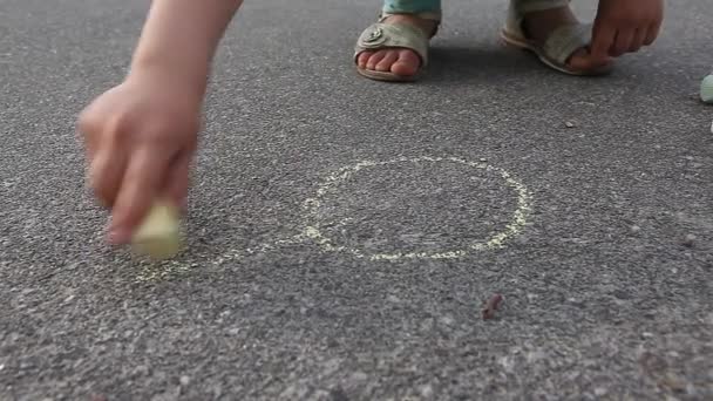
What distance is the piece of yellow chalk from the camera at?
approximately 58.7cm
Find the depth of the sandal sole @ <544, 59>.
approximately 100.1cm
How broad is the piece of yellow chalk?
approximately 2.4cm
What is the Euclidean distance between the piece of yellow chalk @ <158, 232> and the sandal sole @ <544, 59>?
approximately 52.1cm
